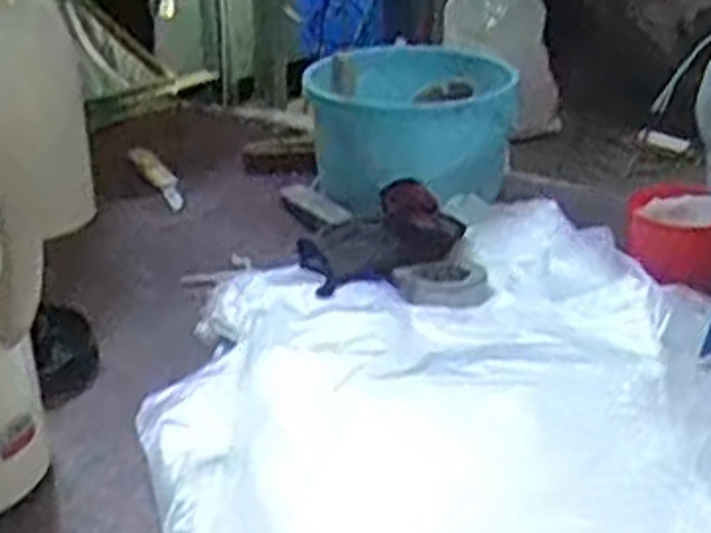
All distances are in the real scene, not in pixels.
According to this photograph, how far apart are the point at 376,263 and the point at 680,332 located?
26.5 cm

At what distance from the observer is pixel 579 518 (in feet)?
2.169

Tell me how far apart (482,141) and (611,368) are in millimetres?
375

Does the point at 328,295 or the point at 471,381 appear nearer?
the point at 471,381

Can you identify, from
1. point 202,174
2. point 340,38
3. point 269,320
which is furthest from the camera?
point 340,38

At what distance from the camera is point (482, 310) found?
34.80 inches

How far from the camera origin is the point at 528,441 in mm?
716

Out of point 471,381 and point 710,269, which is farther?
point 710,269

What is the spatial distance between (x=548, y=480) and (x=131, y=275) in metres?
0.498

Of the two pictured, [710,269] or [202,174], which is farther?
[202,174]

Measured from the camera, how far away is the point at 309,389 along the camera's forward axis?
77.7 centimetres

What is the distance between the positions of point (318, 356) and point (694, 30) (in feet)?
7.381

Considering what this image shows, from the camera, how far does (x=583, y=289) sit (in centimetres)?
86.1

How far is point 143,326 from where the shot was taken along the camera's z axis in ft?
3.094

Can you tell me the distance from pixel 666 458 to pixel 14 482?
1.363 ft

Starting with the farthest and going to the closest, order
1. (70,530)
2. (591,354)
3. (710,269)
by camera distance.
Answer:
1. (710,269)
2. (591,354)
3. (70,530)

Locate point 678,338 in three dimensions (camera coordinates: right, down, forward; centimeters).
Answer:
(24.6, 5.5, 83.6)

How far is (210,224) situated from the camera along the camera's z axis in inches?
44.18

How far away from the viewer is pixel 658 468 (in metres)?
0.690

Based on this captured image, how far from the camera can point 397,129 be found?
1.100 meters

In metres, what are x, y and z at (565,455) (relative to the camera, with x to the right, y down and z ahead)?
(0.135, 0.121, 0.706)

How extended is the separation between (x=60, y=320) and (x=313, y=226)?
0.288m

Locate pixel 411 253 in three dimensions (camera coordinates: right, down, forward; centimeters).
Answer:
(4.8, -1.1, 94.5)
